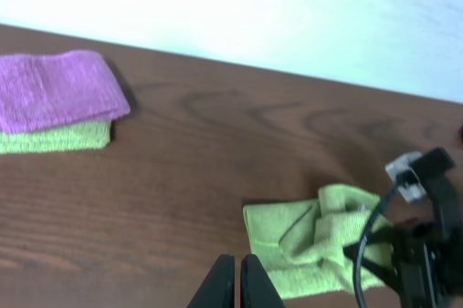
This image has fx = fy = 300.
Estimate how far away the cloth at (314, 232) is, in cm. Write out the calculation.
Physical span ≈ 11.9 cm
Opposite edges: (311, 200), (320, 292)
Apparent span = √((320 - 311)² + (292 - 200)²) = 92 px
Distance from the camera = focal length × physical span / apparent span = 300 × 11.9 / 92 = 38.8 cm
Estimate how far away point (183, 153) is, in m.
0.419
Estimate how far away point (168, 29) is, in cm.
48.3
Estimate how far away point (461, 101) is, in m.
0.616
